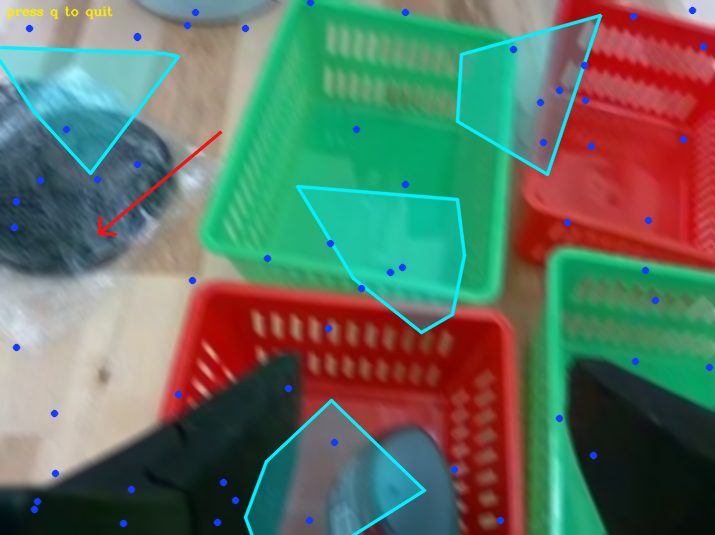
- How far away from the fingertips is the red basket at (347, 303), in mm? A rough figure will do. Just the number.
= 94
